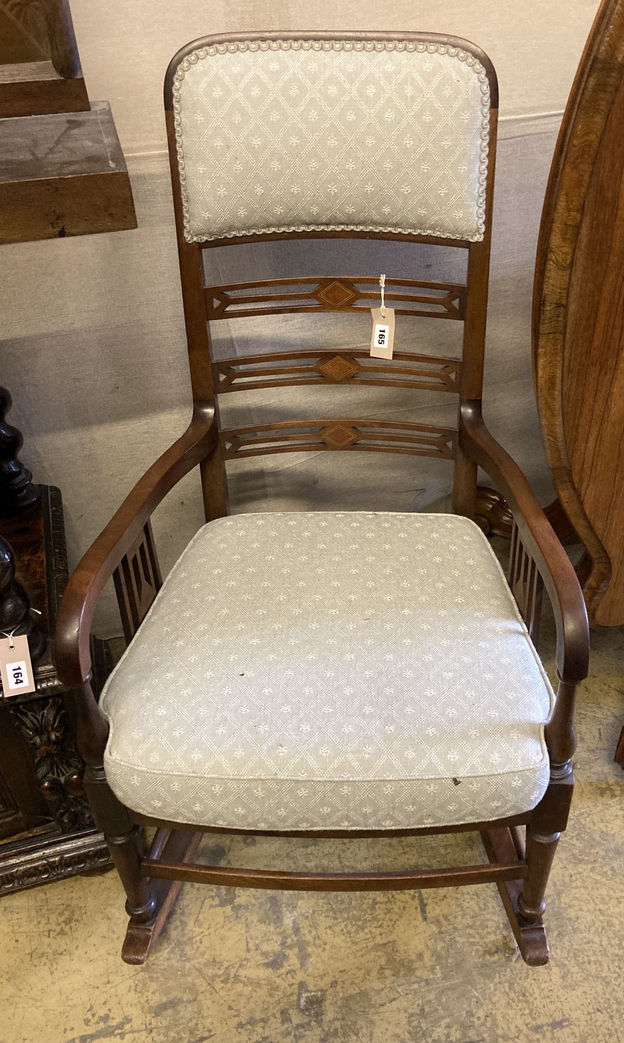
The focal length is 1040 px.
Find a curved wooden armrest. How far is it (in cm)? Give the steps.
Location: (534, 541)
Opposite edges: (470, 402), (587, 675)
Span in the image = √((587 - 470)² + (675 - 402)²) = 297 px
Physical span ≈ 36.0 cm
Depth = focal length × physical span / span in the image = 1040 × 36.0 / 297 = 126.1 cm
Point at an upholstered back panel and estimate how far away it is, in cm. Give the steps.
Location: (333, 137)
Opposite edges: (176, 137), (486, 140)
Span in the image = √((486 - 176)² + (140 - 137)²) = 310 px
Physical span ≈ 40.4 cm
Depth = focal length × physical span / span in the image = 1040 × 40.4 / 310 = 135.5 cm
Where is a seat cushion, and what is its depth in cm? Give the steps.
Location: (332, 681)
Opposite edges: (103, 694), (542, 668)
Span in the image = √((542 - 103)² + (694 - 668)²) = 440 px
Physical span ≈ 52.2 cm
Depth = focal length × physical span / span in the image = 1040 × 52.2 / 440 = 123.4 cm
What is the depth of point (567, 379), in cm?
151.6
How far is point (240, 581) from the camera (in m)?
1.405
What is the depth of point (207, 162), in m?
1.368
